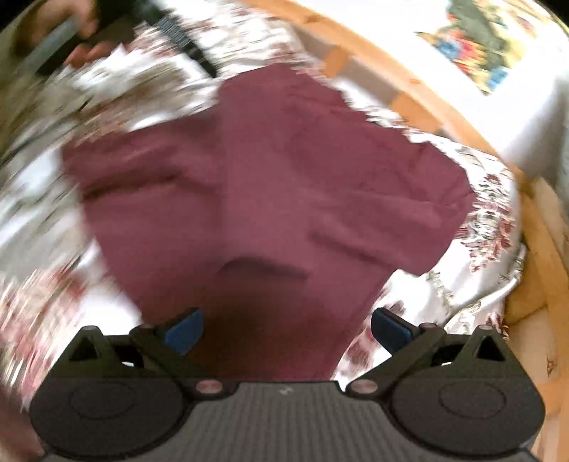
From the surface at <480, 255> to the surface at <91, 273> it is 0.485 m.
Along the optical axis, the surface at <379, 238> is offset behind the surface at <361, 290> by 0.050 m.
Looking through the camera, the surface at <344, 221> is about 0.309 m away.
